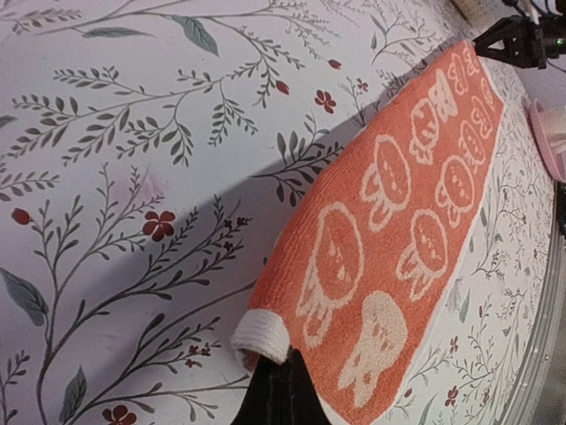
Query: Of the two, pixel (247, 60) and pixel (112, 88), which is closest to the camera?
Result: Pixel (112, 88) is closer.
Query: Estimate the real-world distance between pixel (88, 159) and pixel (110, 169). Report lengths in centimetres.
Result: That's roughly 1.2 centimetres.
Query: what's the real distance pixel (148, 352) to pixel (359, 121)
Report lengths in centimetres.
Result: I get 18.4 centimetres.
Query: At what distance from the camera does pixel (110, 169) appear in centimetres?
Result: About 11.8 centimetres.
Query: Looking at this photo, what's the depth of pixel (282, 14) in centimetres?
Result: Maybe 18.9 centimetres.
